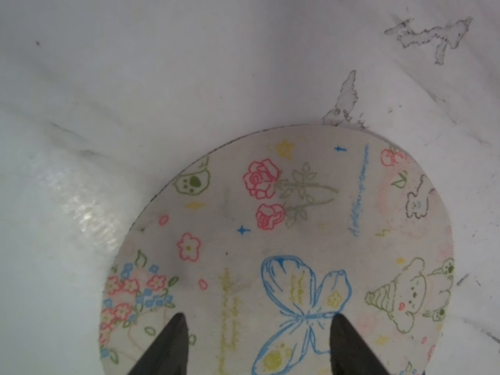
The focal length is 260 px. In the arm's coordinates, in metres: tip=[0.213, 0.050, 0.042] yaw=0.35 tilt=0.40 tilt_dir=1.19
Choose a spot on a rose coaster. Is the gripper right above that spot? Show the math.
Rose coaster: pixel (298, 229)
Where the gripper would land: (249, 289)
Offset right in the picture ≈ 0.024 m
Offset up in the picture ≈ 0.024 m
Picture right, in the arm's axes = (cos(yaw), sin(yaw)) = (cos(0.35), sin(0.35)) = (0.939, 0.343)
Picture up, in the arm's axes = (-sin(yaw), cos(yaw)) = (-0.343, 0.939)
Move = offset right · picture right + offset up · picture up = 0.024 · (0.939, 0.343) + 0.024 · (-0.343, 0.939) = (0.014, 0.031) m
New position = tip + move = (0.213, 0.050) + (0.014, 0.031) = (0.227, 0.081) m
Distance to move = √(0.014² + 0.031²) = 0.034 m
Lined up (within 0.02 m)? 0.034 ≥ 0.02, so no
